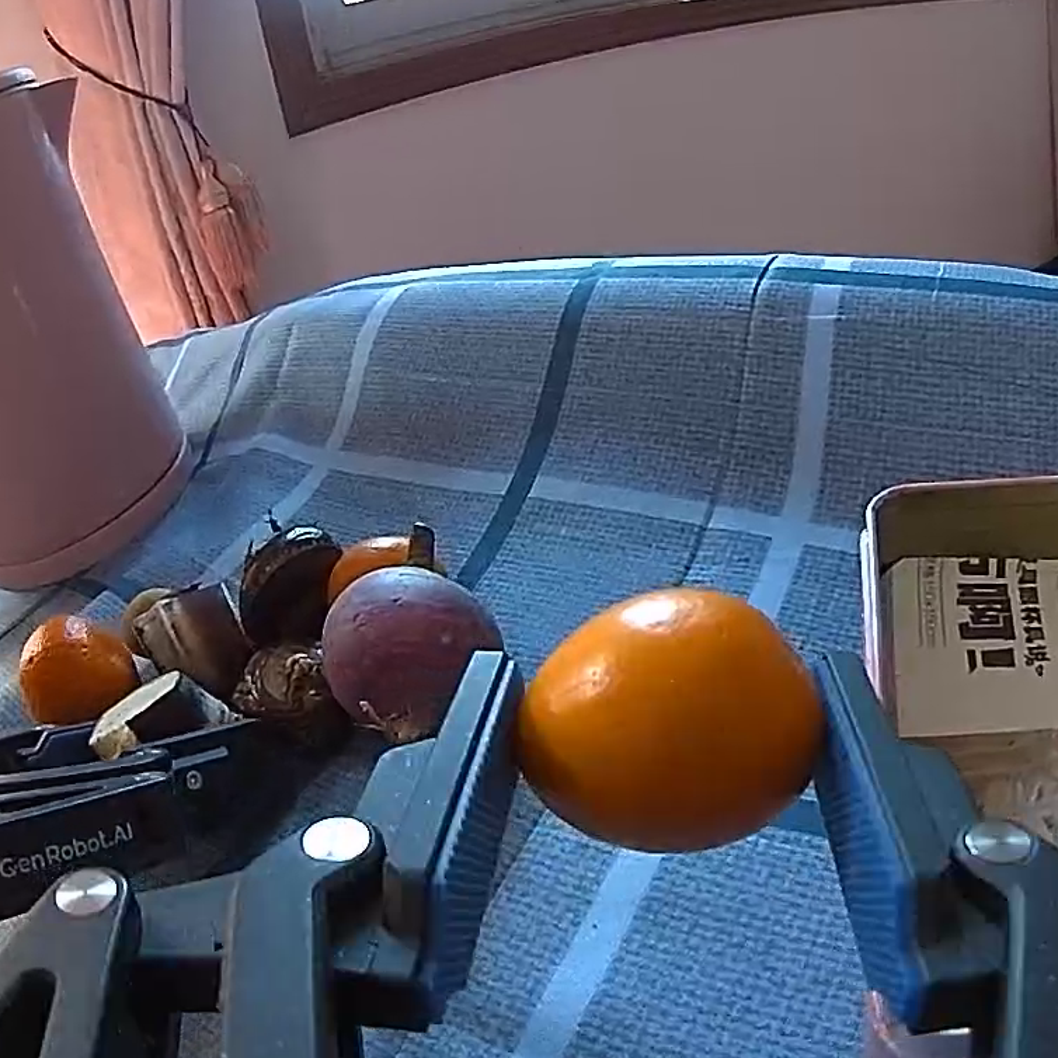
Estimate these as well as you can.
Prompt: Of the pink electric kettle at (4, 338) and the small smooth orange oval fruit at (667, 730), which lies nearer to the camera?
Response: small smooth orange oval fruit

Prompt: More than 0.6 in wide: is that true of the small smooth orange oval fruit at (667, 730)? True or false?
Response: true

